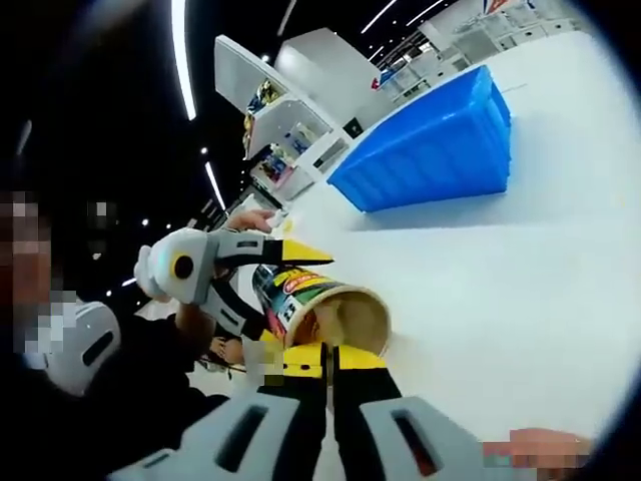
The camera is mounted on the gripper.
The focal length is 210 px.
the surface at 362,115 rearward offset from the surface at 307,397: 98.6 inches
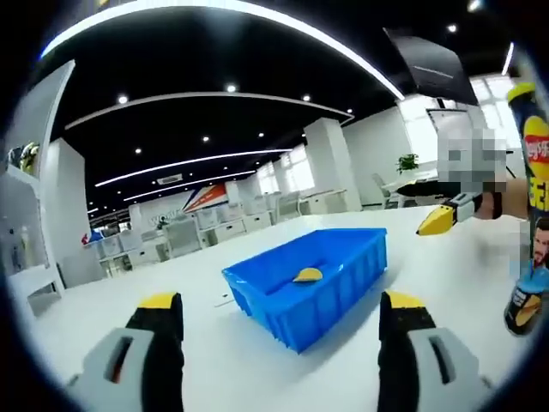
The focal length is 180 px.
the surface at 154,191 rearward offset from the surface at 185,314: 192.1 inches
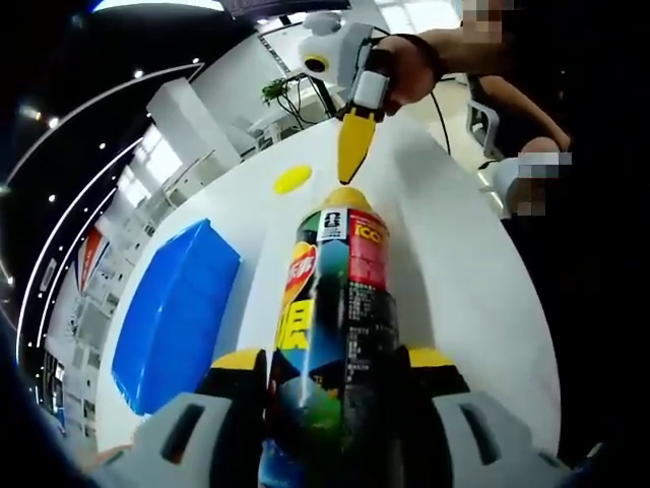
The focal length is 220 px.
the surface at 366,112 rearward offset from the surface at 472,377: 2.1 inches
